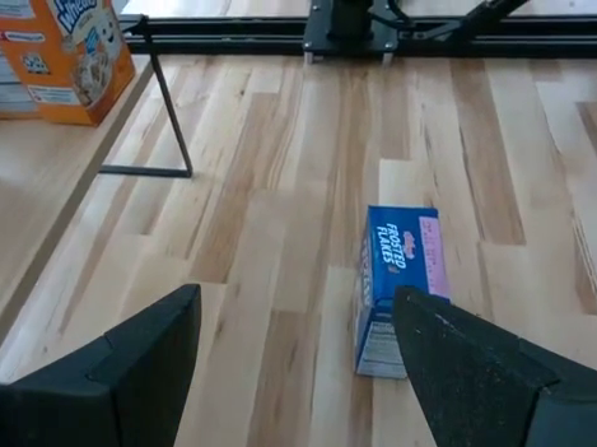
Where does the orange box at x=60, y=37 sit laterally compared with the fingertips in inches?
left: 5.3

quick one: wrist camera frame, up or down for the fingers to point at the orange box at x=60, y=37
up

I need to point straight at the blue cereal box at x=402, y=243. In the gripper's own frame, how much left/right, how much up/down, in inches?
right: 2.7 / down: 1.3

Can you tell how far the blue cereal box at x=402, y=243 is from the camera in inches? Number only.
9.4

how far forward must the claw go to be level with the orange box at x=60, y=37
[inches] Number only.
7.0

